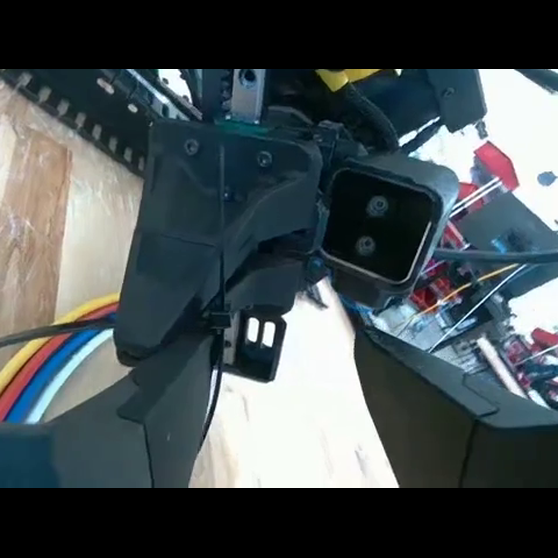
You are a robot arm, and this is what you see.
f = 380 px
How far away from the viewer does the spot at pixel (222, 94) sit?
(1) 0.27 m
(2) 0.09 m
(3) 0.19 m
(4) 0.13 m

4

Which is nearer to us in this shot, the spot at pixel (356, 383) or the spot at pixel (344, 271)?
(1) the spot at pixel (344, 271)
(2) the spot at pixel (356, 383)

1

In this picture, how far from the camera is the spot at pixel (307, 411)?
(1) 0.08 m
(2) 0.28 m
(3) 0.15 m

2

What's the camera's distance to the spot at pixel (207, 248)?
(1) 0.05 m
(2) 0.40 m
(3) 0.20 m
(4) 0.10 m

4

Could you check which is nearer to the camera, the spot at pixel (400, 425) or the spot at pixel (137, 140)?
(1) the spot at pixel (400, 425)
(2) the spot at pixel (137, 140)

1

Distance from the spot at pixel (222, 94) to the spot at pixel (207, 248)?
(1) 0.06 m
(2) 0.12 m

1

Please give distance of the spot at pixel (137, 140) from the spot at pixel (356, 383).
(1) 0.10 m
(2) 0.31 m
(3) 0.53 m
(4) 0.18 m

2

